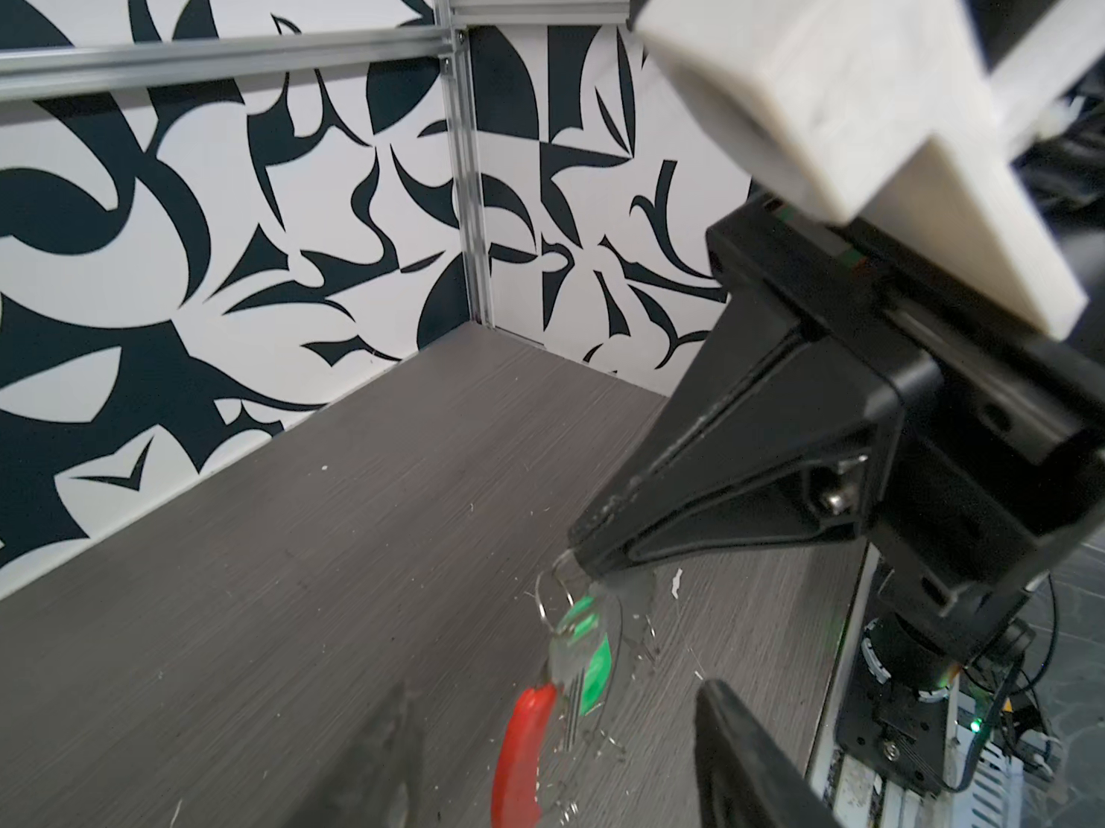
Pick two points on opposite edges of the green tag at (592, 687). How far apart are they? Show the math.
Real span ~ 2.5 cm
Edges: (583, 715), (609, 642)
Span in pixels = sqrt((609 - 583)**2 + (715 - 642)**2) = 77 px
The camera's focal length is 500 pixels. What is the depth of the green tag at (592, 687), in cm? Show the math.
Depth = focal length * real span / span in pixels = 500 * 2.5 / 77 = 16.2 cm
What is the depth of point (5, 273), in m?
0.469
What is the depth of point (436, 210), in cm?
85.1
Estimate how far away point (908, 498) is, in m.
0.127
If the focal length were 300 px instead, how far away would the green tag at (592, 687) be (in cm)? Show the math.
Depth = focal length * real span / span in pixels = 300 * 2.5 / 77 = 9.7 cm
